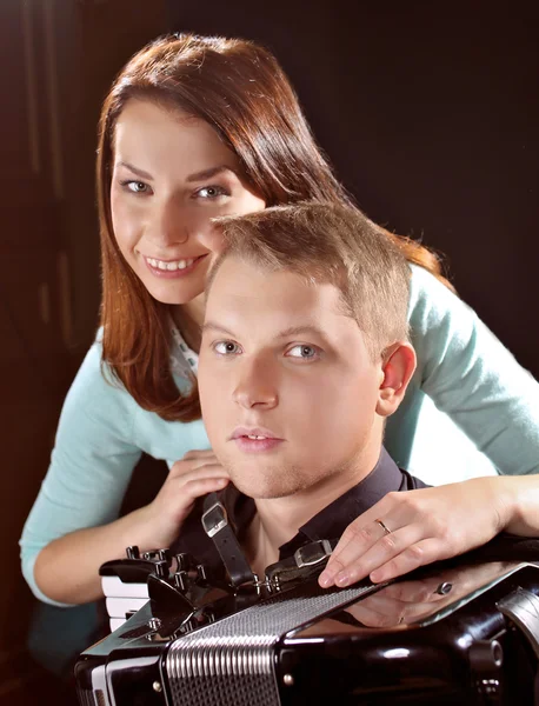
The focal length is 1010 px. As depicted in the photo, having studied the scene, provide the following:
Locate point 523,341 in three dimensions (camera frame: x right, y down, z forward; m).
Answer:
(0.31, -0.01, 1.24)

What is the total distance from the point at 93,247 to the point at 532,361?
1.96 feet

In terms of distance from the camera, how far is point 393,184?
4.04 ft

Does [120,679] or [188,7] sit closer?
[120,679]

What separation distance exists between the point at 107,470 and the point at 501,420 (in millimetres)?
532

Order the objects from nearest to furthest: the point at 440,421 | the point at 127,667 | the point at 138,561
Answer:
1. the point at 127,667
2. the point at 138,561
3. the point at 440,421

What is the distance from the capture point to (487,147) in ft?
3.92

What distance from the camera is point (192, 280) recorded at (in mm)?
1184

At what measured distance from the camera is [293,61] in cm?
123

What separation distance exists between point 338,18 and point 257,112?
17 cm

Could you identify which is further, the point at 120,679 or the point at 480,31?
the point at 480,31

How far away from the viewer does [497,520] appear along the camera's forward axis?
100 cm

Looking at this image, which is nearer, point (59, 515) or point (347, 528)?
point (347, 528)

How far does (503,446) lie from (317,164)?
403mm

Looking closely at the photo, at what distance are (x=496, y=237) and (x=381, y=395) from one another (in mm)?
303

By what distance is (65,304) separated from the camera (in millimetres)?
1409

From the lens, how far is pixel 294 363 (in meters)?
0.96

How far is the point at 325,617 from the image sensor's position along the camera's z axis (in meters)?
0.80

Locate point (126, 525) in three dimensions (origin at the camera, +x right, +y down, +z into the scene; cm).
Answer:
(-18, 22, 126)

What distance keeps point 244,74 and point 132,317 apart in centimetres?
33

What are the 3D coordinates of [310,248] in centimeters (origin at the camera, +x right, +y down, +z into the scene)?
(4, -10, 99)

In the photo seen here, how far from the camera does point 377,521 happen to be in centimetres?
93

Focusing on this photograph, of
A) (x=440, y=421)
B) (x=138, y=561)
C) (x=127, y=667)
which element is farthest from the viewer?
(x=440, y=421)
